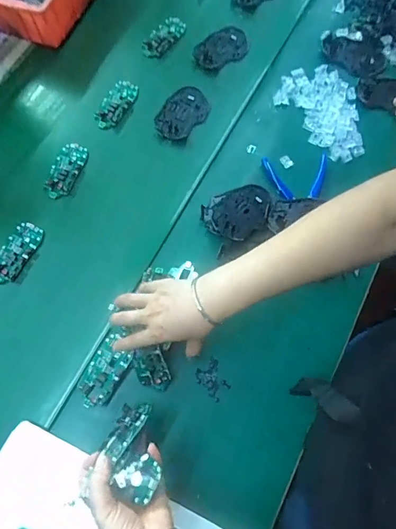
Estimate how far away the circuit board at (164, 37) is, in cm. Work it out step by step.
Edges: (145, 56), (181, 20)
True span ≈ 9.3 cm
Apparent span = √((181 − 145)² + (56 − 20)²) = 51 px
Focal length ≈ 400 px
Distance from the camera = focal length × true span / apparent span = 400 × 9.3 / 51 = 72.9 cm
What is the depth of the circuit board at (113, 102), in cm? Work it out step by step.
Edges: (131, 83), (99, 129)
True span ≈ 9.6 cm
Apparent span = √((131 − 99)² + (129 − 83)²) = 56 px
Distance from the camera = focal length × true span / apparent span = 400 × 9.6 / 56 = 68.6 cm
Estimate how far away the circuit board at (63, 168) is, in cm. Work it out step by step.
Edges: (80, 145), (50, 198)
True span ≈ 9.7 cm
Apparent span = √((80 − 50)² + (198 − 145)²) = 61 px
Distance from the camera = focal length × true span / apparent span = 400 × 9.7 / 61 = 63.6 cm
